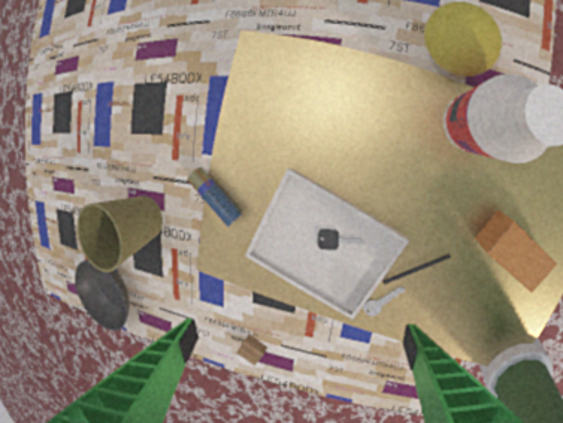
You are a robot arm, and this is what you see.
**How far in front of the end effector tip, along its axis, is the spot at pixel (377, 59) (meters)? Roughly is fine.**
In the pointing direction, the distance still to close between the jaws and the spot at pixel (377, 59) is 0.20 m.

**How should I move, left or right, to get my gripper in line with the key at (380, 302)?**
To grasp the key at (380, 302), the jaws have to slide right.

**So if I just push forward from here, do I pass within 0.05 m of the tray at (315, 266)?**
no

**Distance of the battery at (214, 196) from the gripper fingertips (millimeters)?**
The gap from the gripper tips to the battery at (214, 196) is around 229 mm.

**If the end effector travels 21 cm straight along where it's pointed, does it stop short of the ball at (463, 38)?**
no

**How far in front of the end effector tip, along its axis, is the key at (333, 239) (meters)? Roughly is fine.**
The forward distance from the fingertips along the gripper's axis to the key at (333, 239) is 0.19 m.

